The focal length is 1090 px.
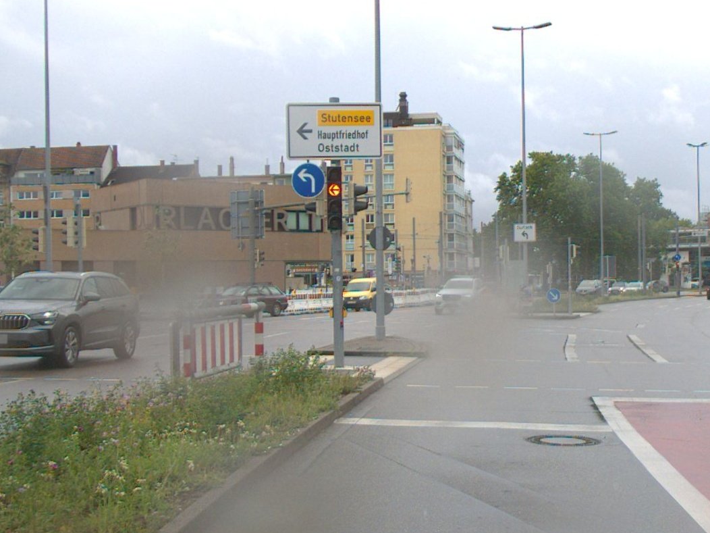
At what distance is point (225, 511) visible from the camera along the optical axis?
705 cm

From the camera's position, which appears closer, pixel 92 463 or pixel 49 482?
pixel 49 482

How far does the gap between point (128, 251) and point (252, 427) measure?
57.4 m

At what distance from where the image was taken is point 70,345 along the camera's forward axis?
19789mm

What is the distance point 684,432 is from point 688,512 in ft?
14.4

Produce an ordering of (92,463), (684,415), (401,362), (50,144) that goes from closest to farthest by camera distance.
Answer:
(92,463)
(684,415)
(401,362)
(50,144)

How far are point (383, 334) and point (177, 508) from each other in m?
20.9

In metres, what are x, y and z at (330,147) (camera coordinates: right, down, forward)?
(-0.42, -2.01, 19.51)

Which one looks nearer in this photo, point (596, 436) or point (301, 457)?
point (301, 457)

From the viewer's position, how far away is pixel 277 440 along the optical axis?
9.48 metres

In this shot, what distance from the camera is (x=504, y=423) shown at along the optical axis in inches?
460

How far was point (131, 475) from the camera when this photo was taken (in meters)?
7.16

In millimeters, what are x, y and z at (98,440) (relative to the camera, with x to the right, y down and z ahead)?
(-2024, 1312, 8885)

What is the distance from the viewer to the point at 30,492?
21.6ft

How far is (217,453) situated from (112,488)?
153cm

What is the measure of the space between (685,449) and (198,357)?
575 cm

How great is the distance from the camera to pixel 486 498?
7.52 meters

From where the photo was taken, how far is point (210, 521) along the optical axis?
6.73m

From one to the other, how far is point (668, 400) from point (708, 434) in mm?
3304

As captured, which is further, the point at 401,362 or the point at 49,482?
the point at 401,362

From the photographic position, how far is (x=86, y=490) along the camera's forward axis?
6707 millimetres

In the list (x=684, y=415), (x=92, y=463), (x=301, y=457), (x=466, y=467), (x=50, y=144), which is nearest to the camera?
(x=92, y=463)

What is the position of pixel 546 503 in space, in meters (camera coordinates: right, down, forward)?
(1.32, 1.56, 7.44)
